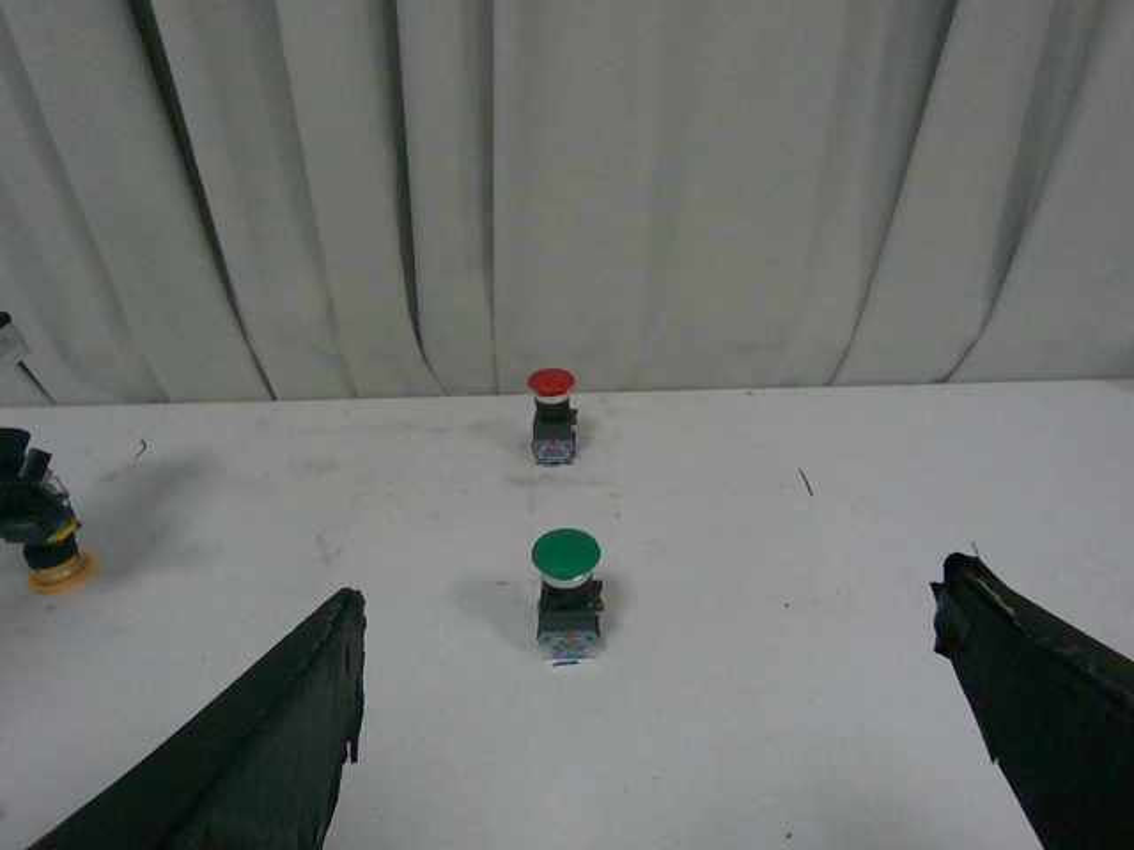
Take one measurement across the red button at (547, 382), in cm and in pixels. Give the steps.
Actual size ~ 3.6 cm
Edge pixels: (528, 382), (573, 382)
Size in pixels = 573 - 528 = 45 px
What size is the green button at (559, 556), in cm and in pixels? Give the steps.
Actual size ~ 3.6 cm
Edge pixels: (537, 567), (594, 539)
Size in pixels = sqrt((594 - 537)**2 + (567 - 539)**2) = 64 px
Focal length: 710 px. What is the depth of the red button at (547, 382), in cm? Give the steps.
Distance from the camera = focal length * actual size / size in pixels = 710 * 3.6 / 45 = 56.8 cm
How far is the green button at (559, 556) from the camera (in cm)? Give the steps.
Distance from the camera = focal length * actual size / size in pixels = 710 * 3.6 / 64 = 39.9 cm
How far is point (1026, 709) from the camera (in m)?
0.08
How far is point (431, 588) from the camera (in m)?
0.48
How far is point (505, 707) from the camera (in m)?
0.39
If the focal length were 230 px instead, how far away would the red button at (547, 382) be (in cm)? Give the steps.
Distance from the camera = focal length * actual size / size in pixels = 230 * 3.6 / 45 = 18.4 cm
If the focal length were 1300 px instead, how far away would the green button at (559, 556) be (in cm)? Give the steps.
Distance from the camera = focal length * actual size / size in pixels = 1300 * 3.6 / 64 = 73.1 cm
